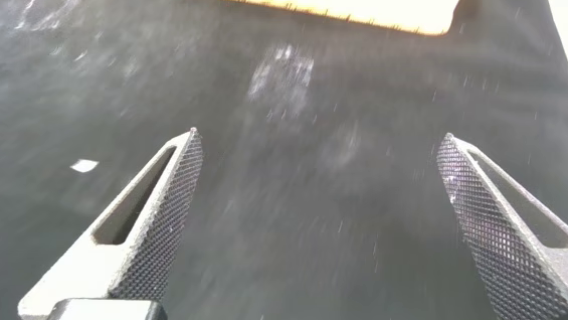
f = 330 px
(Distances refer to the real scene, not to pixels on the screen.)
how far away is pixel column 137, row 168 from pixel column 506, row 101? Looks like 15.4 inches.
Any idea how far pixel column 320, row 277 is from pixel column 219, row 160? Estimated: 5.5 inches.
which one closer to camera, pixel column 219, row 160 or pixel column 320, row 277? Pixel column 320, row 277 is closest.
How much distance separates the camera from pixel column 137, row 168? Its depth is about 12.1 inches.
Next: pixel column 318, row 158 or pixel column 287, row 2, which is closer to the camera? Pixel column 318, row 158 is closer to the camera.
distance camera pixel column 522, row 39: It's about 15.8 inches away.
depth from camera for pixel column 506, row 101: Pixel column 506, row 101 sits about 13.7 inches away.
